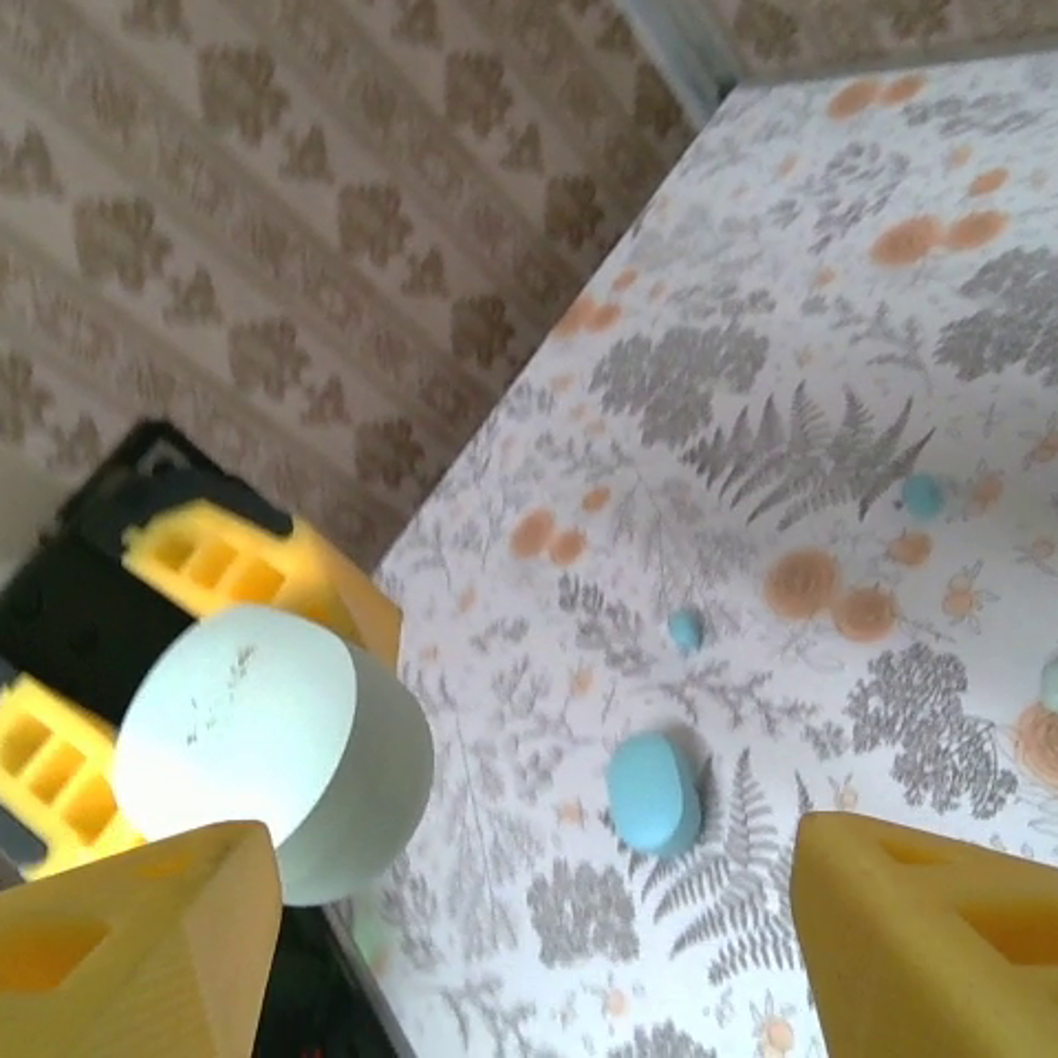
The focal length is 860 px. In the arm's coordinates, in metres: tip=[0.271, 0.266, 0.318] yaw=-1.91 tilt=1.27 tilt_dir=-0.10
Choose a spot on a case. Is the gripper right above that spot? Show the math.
Case: at (265, 750)
Where the gripper would land: below the image
Offset right in the image ≈ -0.041 m
Offset up in the image ≈ 0.024 m
Image right, in the arm's axes = (cos(yaw), sin(yaw)) = (cos(-1.91), sin(-1.91)) = (-0.333, -0.943)
Image up, in the arm's axes = (-sin(yaw), cos(yaw)) = (0.943, -0.333)
Move = offset right × image right + offset up × image up = -0.041 × (-0.333, -0.943) + 0.024 × (0.943, -0.333) = (0.036, 0.031) m
Goal = tip + move = (0.271, 0.266) + (0.036, 0.031) = (0.307, 0.297) m
Distance to move = √(0.036² + 0.031²) = 0.048 m
Lined up (within 0.02 m)? 0.048 ≥ 0.02, so no
